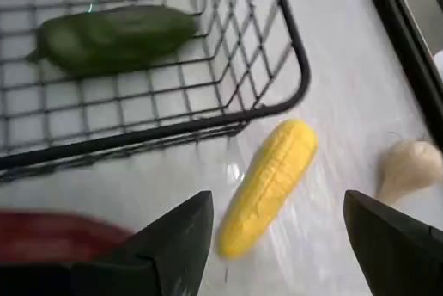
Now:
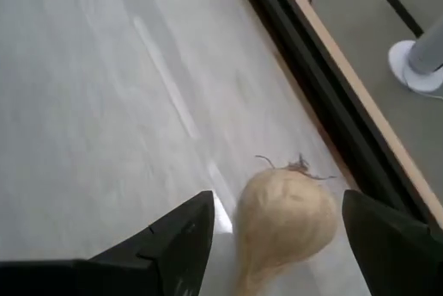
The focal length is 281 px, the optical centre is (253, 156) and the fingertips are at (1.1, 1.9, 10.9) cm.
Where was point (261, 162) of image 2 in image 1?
[392, 136]
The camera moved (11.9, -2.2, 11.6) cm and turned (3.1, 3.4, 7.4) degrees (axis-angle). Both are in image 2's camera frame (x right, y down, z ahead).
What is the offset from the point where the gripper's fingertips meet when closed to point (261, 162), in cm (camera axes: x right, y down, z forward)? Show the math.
In image 1: (392, 136)
Lens distortion: small
Corrected for the turn = (392, 136) rotated by (-3.1, -3.4, -7.4) degrees = (369, 135)
Shift in x = 369 - 261 = 108 px
Pixels from centre = 369 - 253 = 116 px
Depth = (focal length * move right - pixels from centre * move ahead) / shift = (281 * 11.9 - 116 * 11.6) / 108 = (3343.9 - 1345.6) / 108 = 1998.3 / 108 = 18.5 cm
Right of the camera = (x - centre x) * depth / focal length = (261 - 253) * 18.5 / 281 = 0.5 cm
Down from the camera = (y - centre y) * depth / focal length = (162 - 156) * 18.5 / 281 = 0.4 cm
From the fingertips = (right, down, depth) - fingertips = (0.5, 0.4, 18.5) - (1.1, 1.9, 10.9) = (-0.6, -1.5, 7.6) cm
Between the fingers? no
